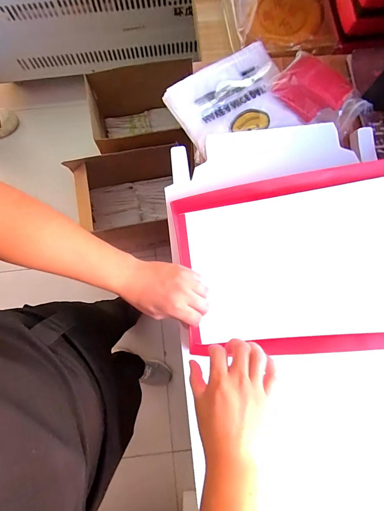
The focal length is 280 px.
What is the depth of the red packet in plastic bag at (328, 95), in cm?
47.5
